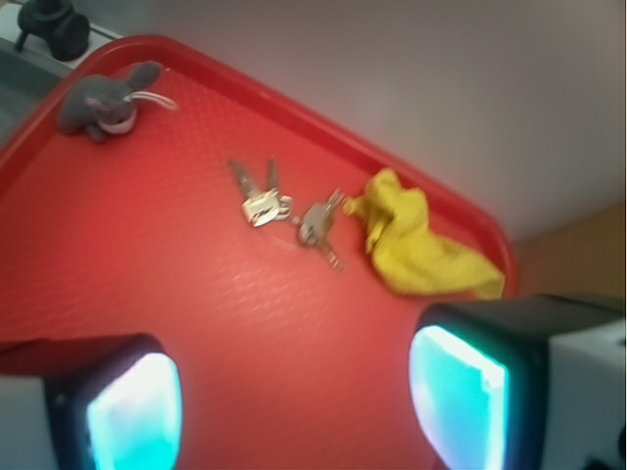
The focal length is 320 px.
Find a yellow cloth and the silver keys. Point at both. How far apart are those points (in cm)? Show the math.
Yellow cloth: at (417, 241), depth ≈ 23.8 cm
Silver keys: at (284, 207), depth ≈ 25.9 cm
Offset in the image plane ≈ 10.3 cm
Depth offset = 25.9 − 23.8 = 2.1 cm
Distance = √(offset in the image plane² + depth offset²) = √(10.3² + 2.1²) = 10.5 cm
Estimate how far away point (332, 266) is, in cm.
25.4
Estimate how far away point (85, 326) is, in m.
0.21
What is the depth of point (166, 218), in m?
0.24
